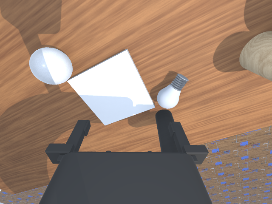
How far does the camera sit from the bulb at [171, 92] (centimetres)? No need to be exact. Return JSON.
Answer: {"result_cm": 16}
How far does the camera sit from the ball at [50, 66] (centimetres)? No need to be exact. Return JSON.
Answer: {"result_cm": 13}
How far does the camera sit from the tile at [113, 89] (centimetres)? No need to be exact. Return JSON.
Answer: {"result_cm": 18}
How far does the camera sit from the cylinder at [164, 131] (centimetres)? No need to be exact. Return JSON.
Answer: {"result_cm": 17}
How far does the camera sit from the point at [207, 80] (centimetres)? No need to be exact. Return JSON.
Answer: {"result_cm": 18}
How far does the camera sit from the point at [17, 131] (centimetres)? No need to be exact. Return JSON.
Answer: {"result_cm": 25}
